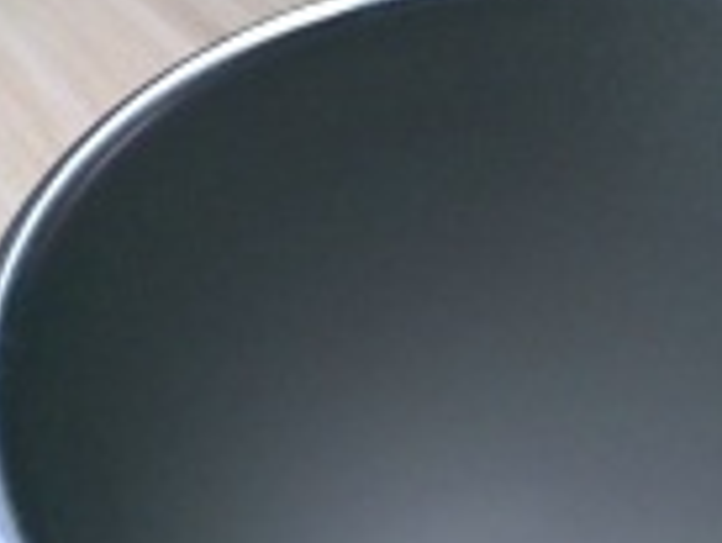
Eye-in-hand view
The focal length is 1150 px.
Q: Is it the spot at (34, 118) or the spot at (461, 44) that's closer to the camera? Tell me briefly.
A: Closer: the spot at (461, 44)
Q: Is it the spot at (503, 266) or the spot at (55, 39) that's closer to the camera? Tell me briefly.
A: Closer: the spot at (503, 266)
Q: The spot at (508, 334) is less than 6 centimeters from camera, true? Reply YES or NO.
A: NO
Q: What depth would a depth sensor at the camera report for the spot at (445, 366)? Tell me briefly.
A: Around 12.1 centimeters.
Q: Could you estimate how far the spot at (329, 445) is from the camera? Tell me briefly.
A: 11.8 centimeters from the camera.
Q: Compute the norm of the vector from the spot at (508, 334) to the spot at (503, 266). Tell me briefly.
A: 0.8 centimeters
